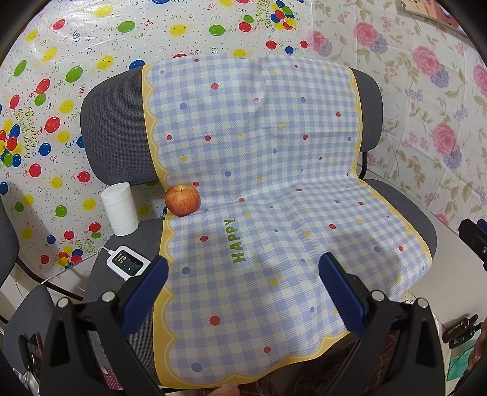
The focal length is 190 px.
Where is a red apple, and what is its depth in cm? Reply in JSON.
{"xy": [181, 198], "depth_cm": 39.6}
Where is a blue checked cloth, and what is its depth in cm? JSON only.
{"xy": [266, 135], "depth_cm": 42.1}
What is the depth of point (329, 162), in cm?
50.7
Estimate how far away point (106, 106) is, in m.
0.289
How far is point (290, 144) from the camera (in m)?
0.450
